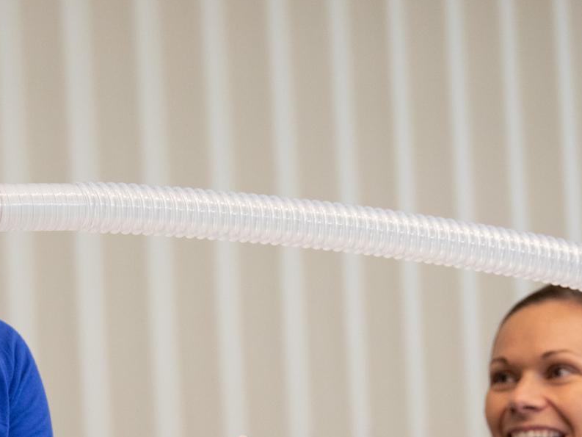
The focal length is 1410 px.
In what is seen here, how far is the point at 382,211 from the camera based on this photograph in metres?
1.49

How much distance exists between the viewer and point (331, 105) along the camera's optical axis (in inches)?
118

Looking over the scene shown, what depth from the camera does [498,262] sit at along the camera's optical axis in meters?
1.49

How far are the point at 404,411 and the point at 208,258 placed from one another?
0.55m

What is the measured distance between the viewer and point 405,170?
3.07 meters

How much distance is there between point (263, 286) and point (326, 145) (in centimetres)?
33

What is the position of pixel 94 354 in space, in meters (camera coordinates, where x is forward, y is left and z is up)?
(2.73, 0.38, -0.27)

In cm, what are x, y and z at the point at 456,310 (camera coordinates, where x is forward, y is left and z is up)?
(308, -36, -20)

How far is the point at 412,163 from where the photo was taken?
3.08 m

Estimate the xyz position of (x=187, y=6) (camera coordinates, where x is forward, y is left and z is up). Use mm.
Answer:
(2876, 212, 433)

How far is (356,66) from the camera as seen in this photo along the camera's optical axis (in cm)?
304

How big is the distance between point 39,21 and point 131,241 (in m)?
0.47

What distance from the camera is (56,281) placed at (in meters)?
2.71

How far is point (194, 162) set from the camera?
9.40 ft

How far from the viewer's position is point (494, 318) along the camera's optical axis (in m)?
3.11

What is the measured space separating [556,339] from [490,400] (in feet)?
0.46

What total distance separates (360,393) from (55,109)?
0.87 meters

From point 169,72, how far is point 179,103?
0.07 metres
